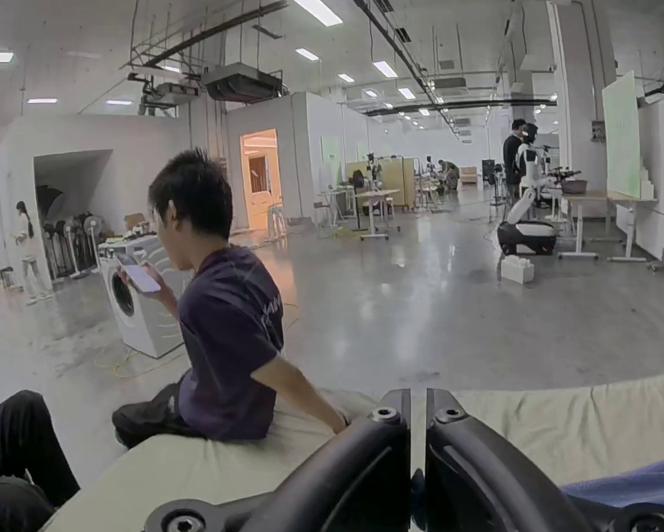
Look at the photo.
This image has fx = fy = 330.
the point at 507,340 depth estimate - 184 centimeters
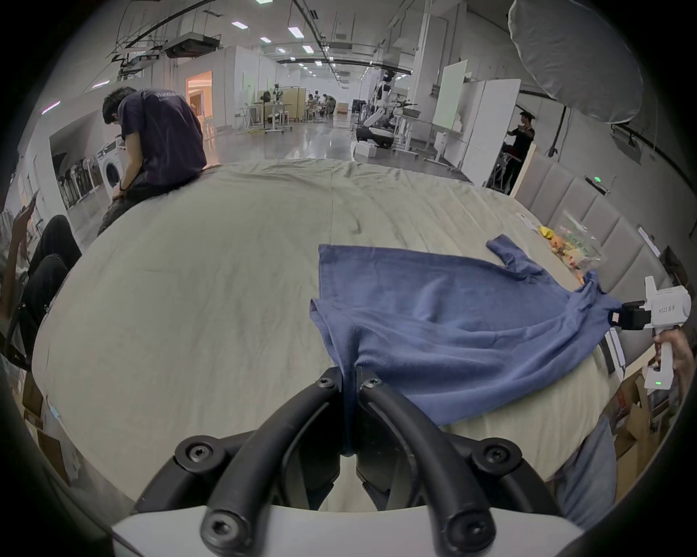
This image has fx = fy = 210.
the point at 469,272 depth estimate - 36 centimeters
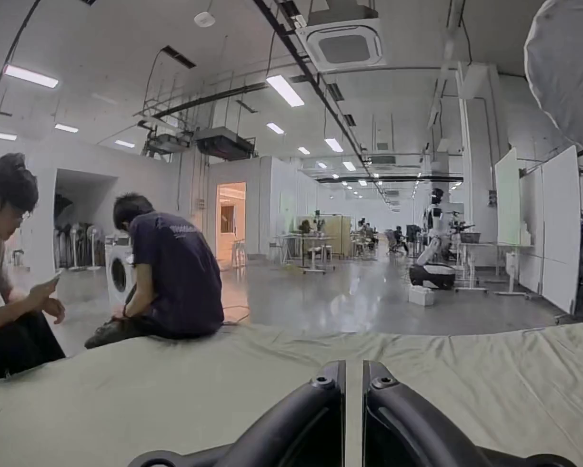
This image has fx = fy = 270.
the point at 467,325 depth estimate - 206 centimeters
